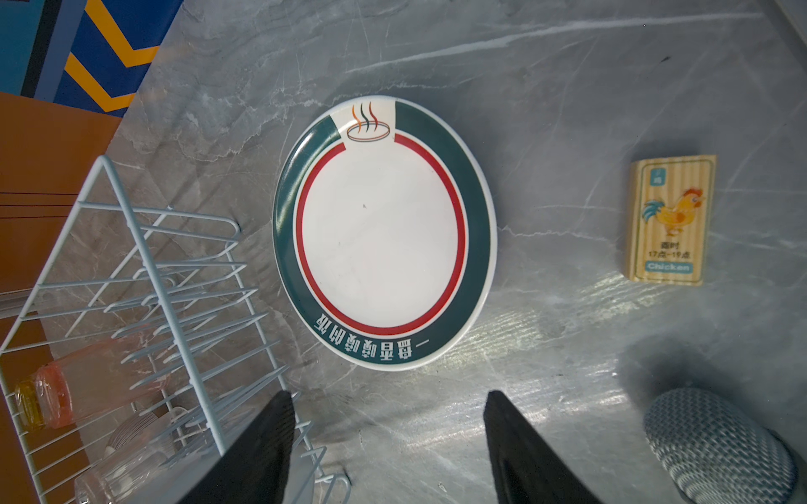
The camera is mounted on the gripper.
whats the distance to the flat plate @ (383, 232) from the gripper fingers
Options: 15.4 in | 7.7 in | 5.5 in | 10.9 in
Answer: 5.5 in
